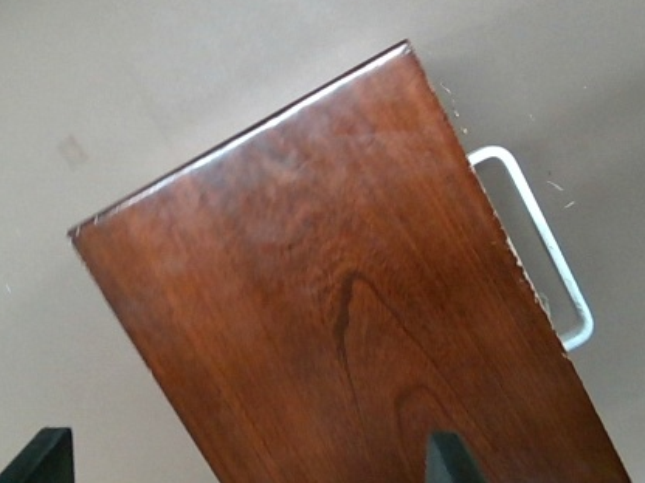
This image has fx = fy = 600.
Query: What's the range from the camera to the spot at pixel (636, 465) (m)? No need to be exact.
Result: 0.65
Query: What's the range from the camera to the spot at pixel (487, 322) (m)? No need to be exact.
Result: 0.40
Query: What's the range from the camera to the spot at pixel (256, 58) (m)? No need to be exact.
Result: 0.57
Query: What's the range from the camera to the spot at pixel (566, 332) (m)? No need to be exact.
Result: 0.62
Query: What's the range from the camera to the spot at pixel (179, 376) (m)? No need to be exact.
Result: 0.41
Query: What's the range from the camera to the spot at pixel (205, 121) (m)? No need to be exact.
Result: 0.58
